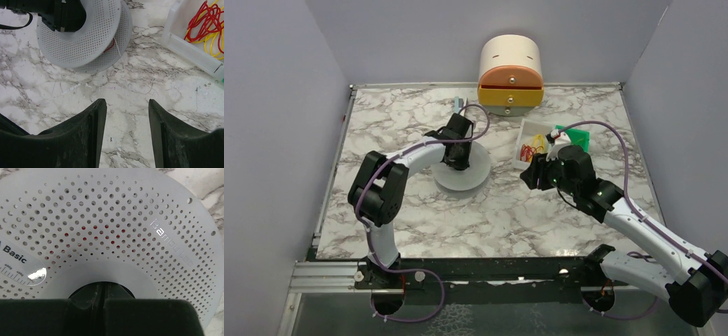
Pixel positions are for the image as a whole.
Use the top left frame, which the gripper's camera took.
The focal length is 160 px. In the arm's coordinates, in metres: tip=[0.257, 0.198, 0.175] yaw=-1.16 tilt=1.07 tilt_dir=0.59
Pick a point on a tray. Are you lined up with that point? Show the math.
Tray: pixel (191, 52)
Spot straight below the gripper: (157, 105)
Gap right in the image ≈ 0.065 m
Gap up in the image ≈ 0.083 m
Image right, in the arm's axes = (cos(yaw), sin(yaw)) = (cos(-1.16), sin(-1.16)) = (0.399, -0.917)
Image up, in the arm's axes = (-sin(yaw), cos(yaw)) = (0.917, 0.399)
Move = gap right × image right + gap up × image up = 0.065 × (0.399, -0.917) + 0.083 × (0.917, 0.399) = (0.102, -0.026) m
Target = tip + move = (0.257, 0.198) + (0.102, -0.026) = (0.359, 0.172) m
Length of the move = √(0.102² + (-0.026)²) = 0.105 m
Lined up (within 0.02 m)? 0.105 ≥ 0.02, so no
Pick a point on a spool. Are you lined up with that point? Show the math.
Spool: pixel (86, 34)
Spot straight below the gripper: (157, 105)
Gap right in the image ≈ -0.113 m
Gap up in the image ≈ 0.131 m
Image right, in the arm's axes = (cos(yaw), sin(yaw)) = (cos(-1.16), sin(-1.16)) = (0.399, -0.917)
Image up, in the arm's axes = (-sin(yaw), cos(yaw)) = (0.917, 0.399)
Move = gap right × image right + gap up × image up = -0.113 × (0.399, -0.917) + 0.131 × (0.917, 0.399) = (0.075, 0.156) m
Target = tip + move = (0.257, 0.198) + (0.075, 0.156) = (0.332, 0.354) m
Length of the move = √(0.075² + 0.156²) = 0.173 m
Lined up (within 0.02 m)? 0.173 ≥ 0.02, so no
